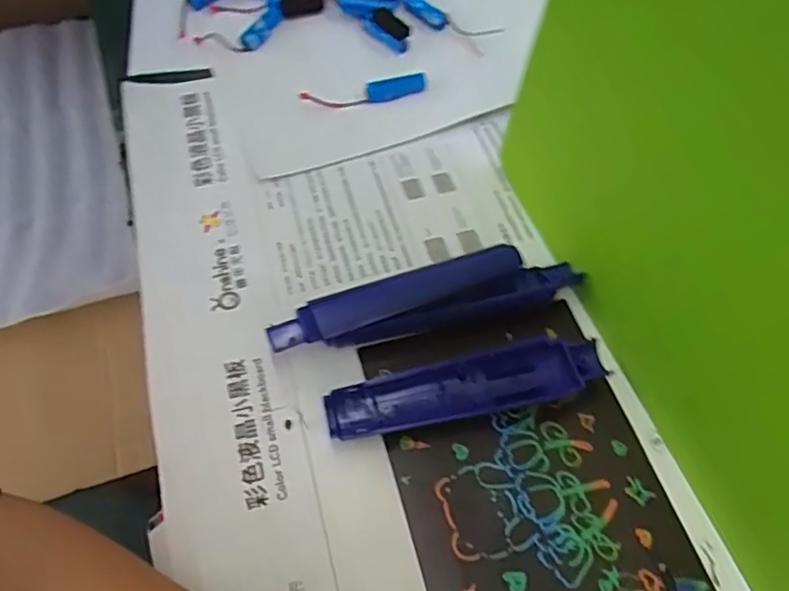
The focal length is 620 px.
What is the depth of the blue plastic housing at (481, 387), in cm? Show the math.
Endpoints: (325, 413), (599, 358)
Physical size ≈ 16.7 cm
Size in the image = √((599 − 325)² + (413 − 358)²) = 279 px
Distance = focal length × physical size ÷ size in the image = 620 × 16.7 ÷ 279 = 37.1 cm
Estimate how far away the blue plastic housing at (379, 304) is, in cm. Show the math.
Endpoints: (268, 338), (519, 254)
Physical size ≈ 17.2 cm
Size in the image = √((519 − 268)² + (338 − 254)²) = 265 px
Distance = focal length × physical size ÷ size in the image = 620 × 17.2 ÷ 265 = 40.2 cm
